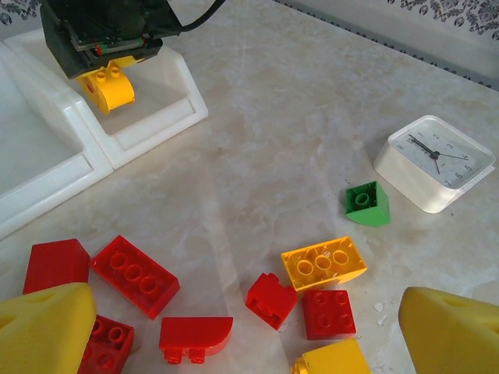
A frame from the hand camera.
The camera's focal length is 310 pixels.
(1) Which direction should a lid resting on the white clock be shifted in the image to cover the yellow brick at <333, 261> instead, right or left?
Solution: Left.
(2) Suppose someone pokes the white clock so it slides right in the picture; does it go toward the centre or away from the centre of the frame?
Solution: Away from the centre.
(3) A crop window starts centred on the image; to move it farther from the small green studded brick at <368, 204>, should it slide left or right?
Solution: Left.
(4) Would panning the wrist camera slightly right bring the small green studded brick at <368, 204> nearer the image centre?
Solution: Yes.
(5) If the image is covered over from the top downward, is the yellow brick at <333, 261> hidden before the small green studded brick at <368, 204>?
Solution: No.
